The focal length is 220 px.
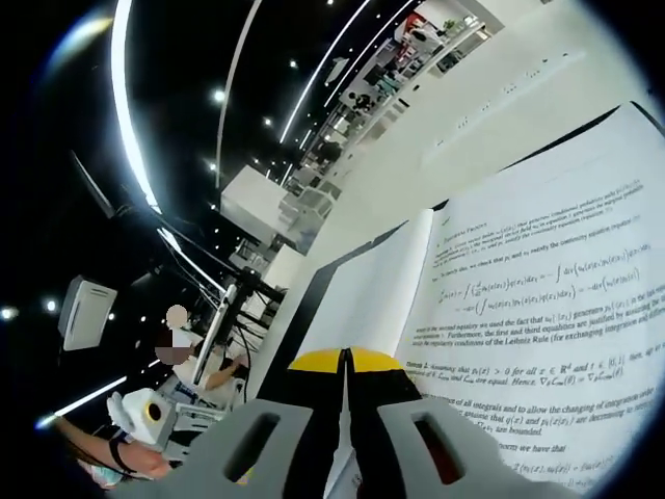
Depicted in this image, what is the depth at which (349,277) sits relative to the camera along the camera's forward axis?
0.252 m

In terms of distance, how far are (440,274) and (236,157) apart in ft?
15.935

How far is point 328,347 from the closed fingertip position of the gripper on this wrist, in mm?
73

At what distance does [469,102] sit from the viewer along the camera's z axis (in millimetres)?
222

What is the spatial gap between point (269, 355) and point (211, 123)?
3681 mm

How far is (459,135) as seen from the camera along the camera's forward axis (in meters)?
0.203

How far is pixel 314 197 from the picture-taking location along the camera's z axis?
321.9 cm

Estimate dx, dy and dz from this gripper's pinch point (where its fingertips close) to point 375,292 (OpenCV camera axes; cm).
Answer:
(2.4, -3.1, 4.8)

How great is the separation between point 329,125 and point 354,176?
4.413 metres

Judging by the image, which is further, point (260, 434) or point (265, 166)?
point (265, 166)

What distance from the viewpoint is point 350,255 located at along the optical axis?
29.6 centimetres

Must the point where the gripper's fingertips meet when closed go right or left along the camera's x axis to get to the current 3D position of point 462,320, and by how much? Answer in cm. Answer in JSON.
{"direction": "right", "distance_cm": 5.0}

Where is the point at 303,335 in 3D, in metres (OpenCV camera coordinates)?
(-0.049, 0.107, 0.273)

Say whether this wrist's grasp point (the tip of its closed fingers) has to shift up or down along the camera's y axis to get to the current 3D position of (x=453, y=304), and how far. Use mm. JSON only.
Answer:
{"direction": "up", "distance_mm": 38}

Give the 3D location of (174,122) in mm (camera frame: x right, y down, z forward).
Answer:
(-2254, -1786, 1907)

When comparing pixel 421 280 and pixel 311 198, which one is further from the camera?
pixel 311 198

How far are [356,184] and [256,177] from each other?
452.9 centimetres

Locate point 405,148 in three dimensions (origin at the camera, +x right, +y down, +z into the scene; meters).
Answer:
(0.124, -0.203, 0.373)

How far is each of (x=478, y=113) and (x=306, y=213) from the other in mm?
3554

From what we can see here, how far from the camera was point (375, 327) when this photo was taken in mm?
143

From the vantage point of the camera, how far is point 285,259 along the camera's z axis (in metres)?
1.979

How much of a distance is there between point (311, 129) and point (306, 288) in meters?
5.134

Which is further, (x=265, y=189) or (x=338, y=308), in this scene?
(x=265, y=189)

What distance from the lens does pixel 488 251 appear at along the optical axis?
0.089 metres

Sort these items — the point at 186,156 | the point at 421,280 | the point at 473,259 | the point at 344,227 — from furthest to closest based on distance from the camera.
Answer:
1. the point at 186,156
2. the point at 344,227
3. the point at 421,280
4. the point at 473,259

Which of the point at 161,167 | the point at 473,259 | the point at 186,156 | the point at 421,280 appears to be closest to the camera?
the point at 473,259

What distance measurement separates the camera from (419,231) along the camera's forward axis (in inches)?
6.20
